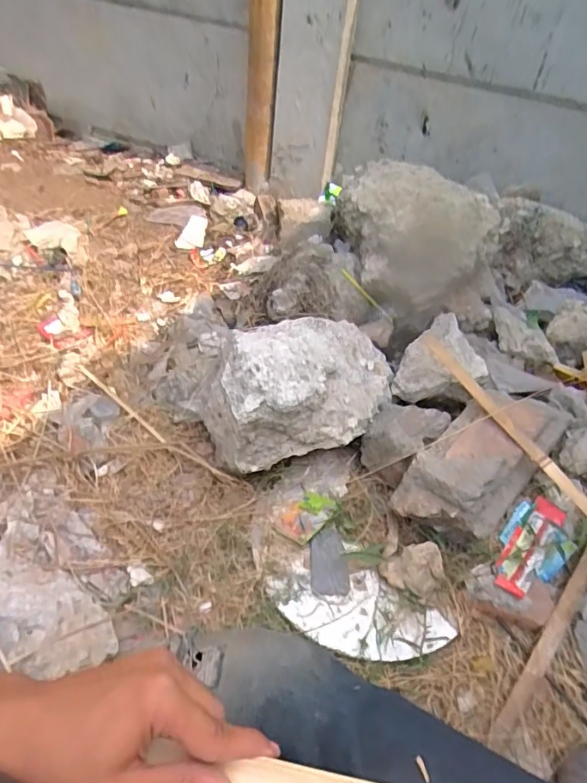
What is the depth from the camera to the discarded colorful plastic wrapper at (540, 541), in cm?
84.4
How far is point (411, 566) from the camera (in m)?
0.785
